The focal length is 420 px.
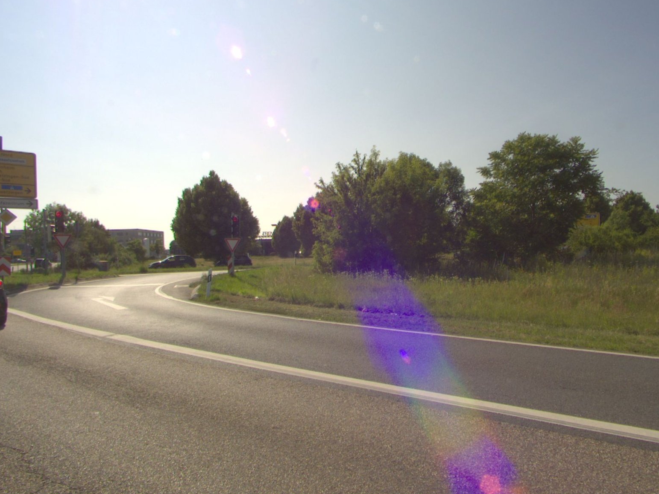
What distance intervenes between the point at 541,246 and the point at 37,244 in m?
63.5

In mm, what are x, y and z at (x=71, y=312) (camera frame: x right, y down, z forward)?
(-6629, 1633, 11201)

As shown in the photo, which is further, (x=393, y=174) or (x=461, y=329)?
(x=393, y=174)

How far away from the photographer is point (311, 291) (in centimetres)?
1555

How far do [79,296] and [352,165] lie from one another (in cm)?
1532

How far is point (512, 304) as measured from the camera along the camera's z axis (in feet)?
37.3

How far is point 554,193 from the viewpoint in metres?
31.8

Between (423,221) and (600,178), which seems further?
(600,178)

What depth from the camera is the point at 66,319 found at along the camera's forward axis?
10137 millimetres

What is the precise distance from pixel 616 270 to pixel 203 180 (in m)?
41.9

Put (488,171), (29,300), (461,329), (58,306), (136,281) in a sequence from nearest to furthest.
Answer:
(461,329) → (58,306) → (29,300) → (136,281) → (488,171)

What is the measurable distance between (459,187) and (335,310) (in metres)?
20.5

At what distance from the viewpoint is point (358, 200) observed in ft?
80.8

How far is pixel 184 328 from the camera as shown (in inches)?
350

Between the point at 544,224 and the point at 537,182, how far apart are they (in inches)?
171

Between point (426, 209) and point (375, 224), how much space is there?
3.99 m

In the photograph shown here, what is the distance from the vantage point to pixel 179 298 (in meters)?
14.7

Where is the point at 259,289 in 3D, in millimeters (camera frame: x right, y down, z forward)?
(-2984, 1751, 18290)

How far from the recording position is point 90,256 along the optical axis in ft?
215

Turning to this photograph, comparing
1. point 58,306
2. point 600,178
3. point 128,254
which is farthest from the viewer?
point 128,254

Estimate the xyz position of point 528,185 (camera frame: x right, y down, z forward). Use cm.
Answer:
(1367, -403, 2804)

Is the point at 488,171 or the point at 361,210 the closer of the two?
the point at 361,210

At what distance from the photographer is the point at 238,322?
9516 millimetres
